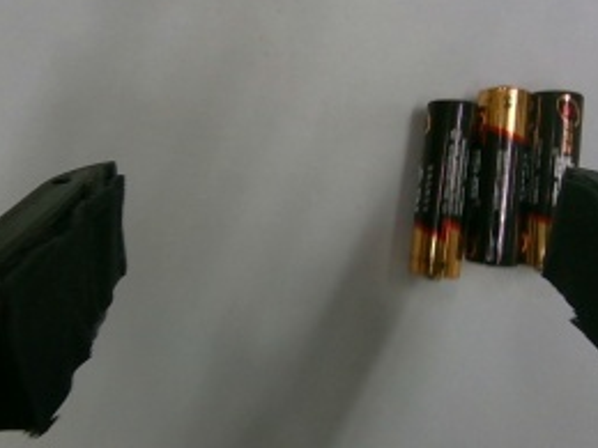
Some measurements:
[request] the AA battery at pixel (438, 233), width
[reply] 1.2 cm
[request] the black battery at pixel (502, 132), width
[reply] 1.4 cm
[request] What's the straight distance from the black battery at pixel (502, 132) over to the AA battery at pixel (438, 233)?
A. 0.9 cm
B. 3.2 cm
C. 6.0 cm
D. 1.7 cm
[reply] B
[request] Looking at this picture, how long is the AA battery at pixel (438, 233)?
A. 4.9 cm
B. 3.2 cm
[reply] A
[request] how big is the black battery at pixel (502, 132) lengthwise
A. 4.8 cm
B. 3.3 cm
C. 2.3 cm
D. 7.0 cm
[reply] A
